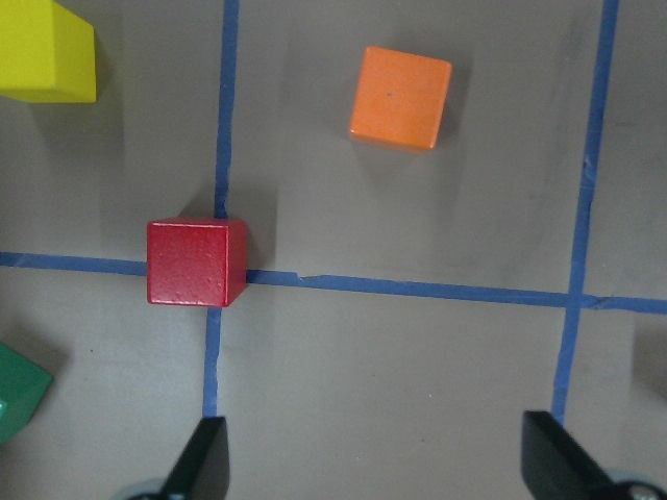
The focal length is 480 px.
the red block/the green cube located at 24,380 closer to jaws: The red block.
the yellow cube located at 47,44 forward offset from the jaw tips along the tool axis: 12.8 cm.
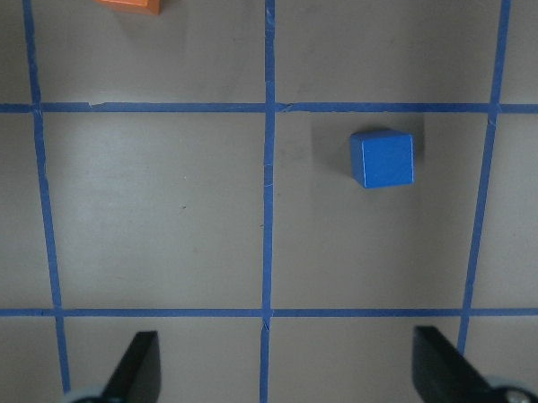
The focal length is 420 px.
the blue block forward offset from the jaw tips along the tool axis: 25.4 cm.
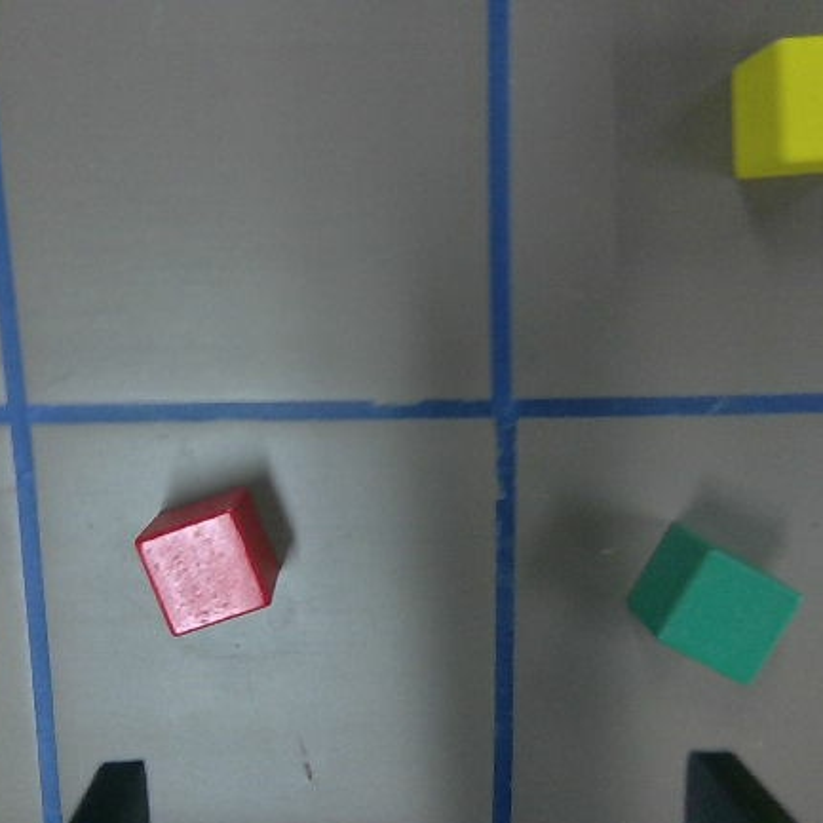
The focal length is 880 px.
the red block forward offset from the jaw tips along the tool axis: 23.8 cm.
